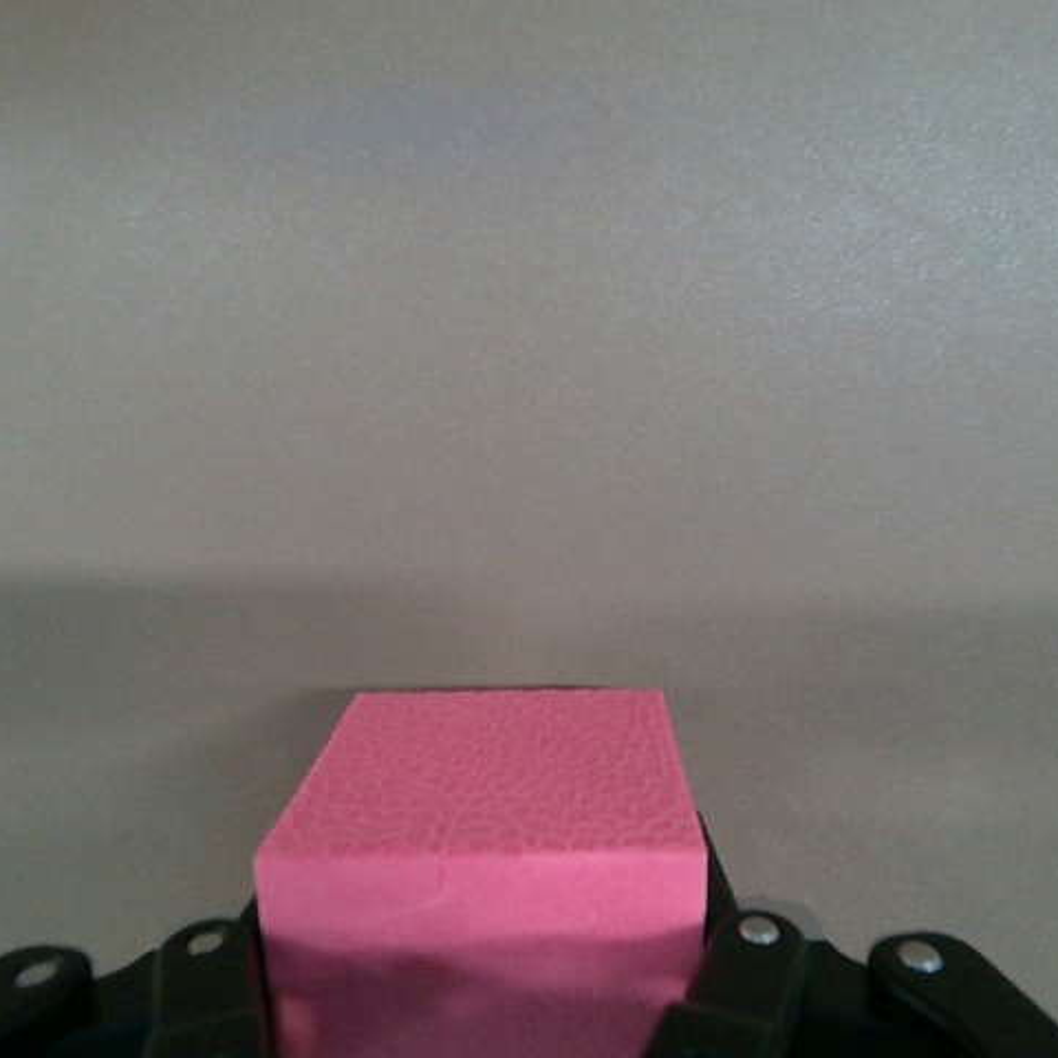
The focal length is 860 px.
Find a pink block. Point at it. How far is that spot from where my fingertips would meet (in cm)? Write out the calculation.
Where the fingertips would meet: pixel (506, 843), depth ≈ 16.4 cm
Pink block: pixel (481, 869), depth ≈ 11.1 cm
Forward = object depth − fingertip depth = 11.1 − 16.4 = -5.3 cm
Right of the fingertips ≈ 0.0 cm
Down from the fingertips ≈ -1.6 cm
Straight-line distance = √(forward² + right² + down²) = √((-5.3)² + 0.0² + (-1.6)²) = 5.5 cm
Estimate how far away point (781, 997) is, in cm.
9.8
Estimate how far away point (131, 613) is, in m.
0.186
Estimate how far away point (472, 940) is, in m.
0.113
